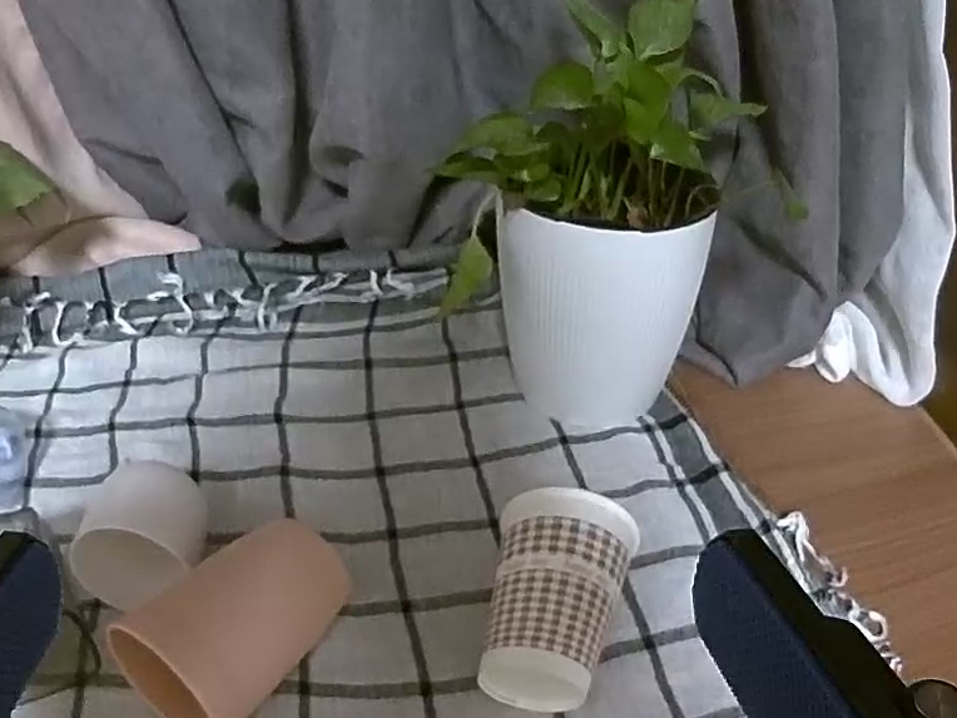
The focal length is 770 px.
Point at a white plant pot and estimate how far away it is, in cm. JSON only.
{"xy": [598, 306], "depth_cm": 43.8}
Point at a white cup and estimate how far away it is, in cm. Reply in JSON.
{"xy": [138, 543], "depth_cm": 36.0}
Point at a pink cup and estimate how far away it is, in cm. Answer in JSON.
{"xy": [214, 639], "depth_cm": 30.4}
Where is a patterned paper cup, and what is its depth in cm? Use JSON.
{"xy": [569, 543], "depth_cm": 33.9}
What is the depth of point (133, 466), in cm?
40.2
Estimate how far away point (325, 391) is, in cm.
54.6
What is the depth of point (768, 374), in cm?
52.3
